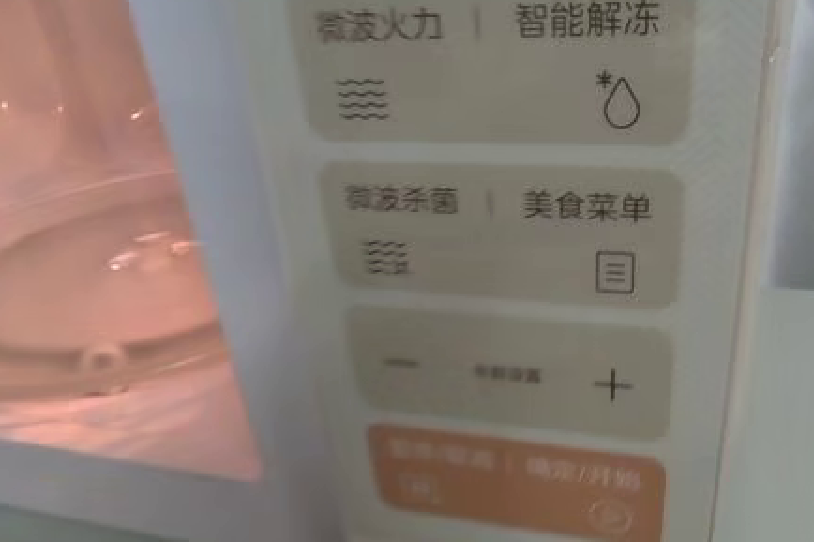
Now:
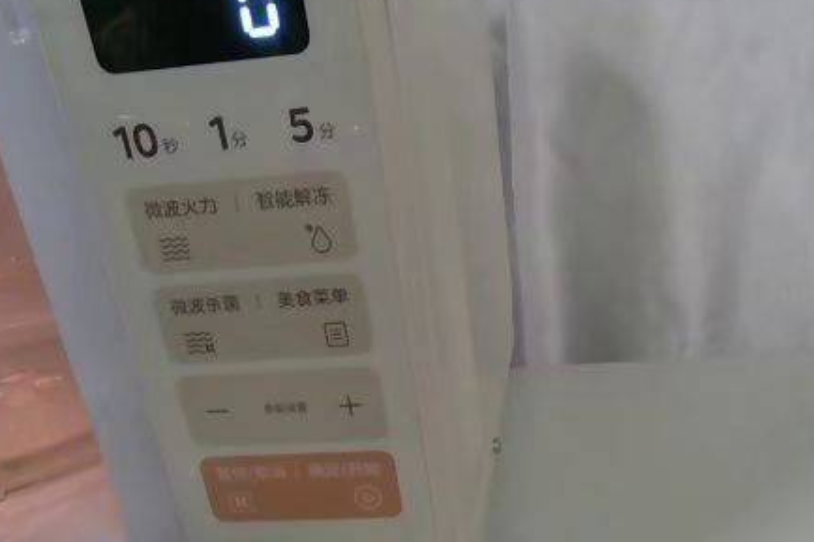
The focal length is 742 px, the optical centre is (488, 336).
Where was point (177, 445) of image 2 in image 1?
[338, 400]
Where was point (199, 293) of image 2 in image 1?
[395, 178]
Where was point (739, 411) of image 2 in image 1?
out of view
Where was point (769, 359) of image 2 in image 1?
out of view
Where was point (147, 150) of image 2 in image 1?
out of view
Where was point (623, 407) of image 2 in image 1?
out of view
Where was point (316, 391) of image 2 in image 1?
[561, 355]
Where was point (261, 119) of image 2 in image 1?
out of view
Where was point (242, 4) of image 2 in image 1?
out of view
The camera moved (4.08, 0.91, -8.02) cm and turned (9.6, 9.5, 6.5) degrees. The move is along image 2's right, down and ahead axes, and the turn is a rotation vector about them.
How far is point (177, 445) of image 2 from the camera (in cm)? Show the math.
Match in image 1: (338, 400)
Lens distortion: small
Corrected for the turn = (338, 400) rotated by (-9.6, -9.5, -6.5) degrees = (214, 560)
Parallax in y = 560 - 445 = 115 px
Pixels from centre = 560 - 336 = 224 px
Depth = (focal length * move down - pixels from centre * move ahead) / parallax = (742 * 0.91 - 224 * (-8.02)) / 115 = (675.22 - (-1796.48)) / 115 = 2471.7 / 115 = 21.5 cm
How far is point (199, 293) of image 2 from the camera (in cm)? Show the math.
Match in image 1: (395, 178)
Lens distortion: small
Corrected for the turn = (395, 178) rotated by (-9.6, -9.5, -6.5) degrees = (259, 320)
Parallax in x = 259 - 199 = 60 px
Pixels from centre = 259 - 488 = -229 px
Depth = (focal length * move right - pixels from centre * move ahead) / parallax = (742 * 4.08 - (-229) * (-8.02)) / 60 = (3027.36 - 1836.58) / 60 = 1190.78 / 60 = 19.8 cm
